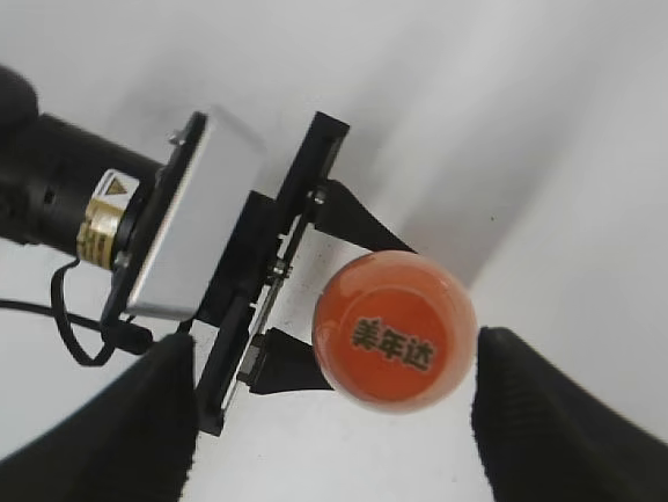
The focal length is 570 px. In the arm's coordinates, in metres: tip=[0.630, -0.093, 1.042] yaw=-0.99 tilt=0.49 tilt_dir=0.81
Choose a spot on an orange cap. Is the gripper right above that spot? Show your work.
Orange cap: at (395, 329)
Where the gripper would land: (350, 356)
Gap right in the picture ≈ 0.013 m
Gap up in the picture ≈ 0.007 m
Picture right, in the arm's axes = (cos(yaw), sin(yaw)) = (cos(-0.99), sin(-0.99)) = (0.549, -0.836)
Picture up, in the arm's axes = (-sin(yaw), cos(yaw)) = (0.836, 0.549)
Move = gap right × picture right + gap up × picture up = 0.013 × (0.549, -0.836) + 0.007 × (0.836, 0.549) = (0.013, -0.007) m
Target = tip + move = (0.630, -0.093) + (0.013, -0.007) = (0.643, -0.100) m
Distance to move = √(0.013² + (-0.007)²) = 0.015 m
Lined up (within 0.02 m)? 0.015 < 0.02, so yes
